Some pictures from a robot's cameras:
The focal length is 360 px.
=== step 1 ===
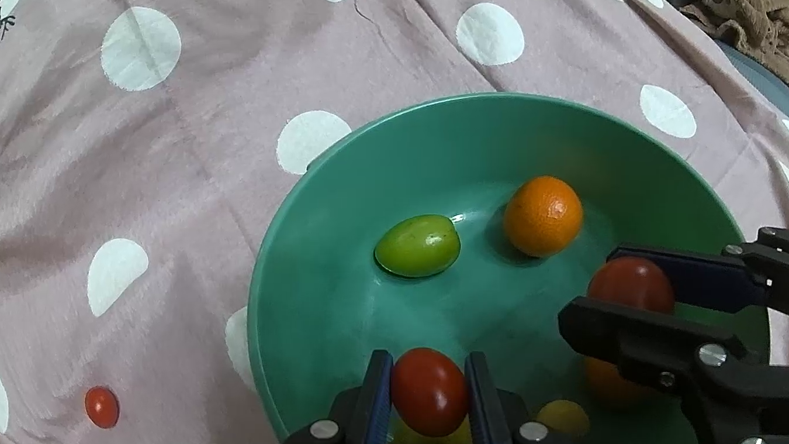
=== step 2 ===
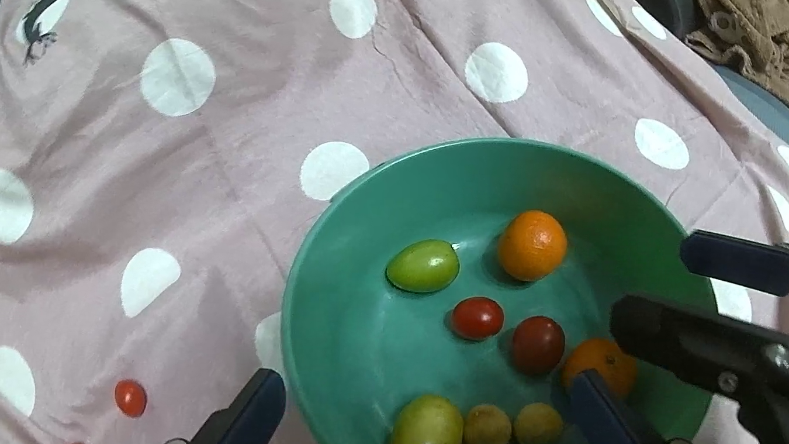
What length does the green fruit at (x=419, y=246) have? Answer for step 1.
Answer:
47 mm
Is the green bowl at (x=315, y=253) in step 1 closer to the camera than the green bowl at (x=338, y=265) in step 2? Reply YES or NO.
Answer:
YES
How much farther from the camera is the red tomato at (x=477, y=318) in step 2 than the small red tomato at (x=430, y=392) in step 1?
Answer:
100 mm
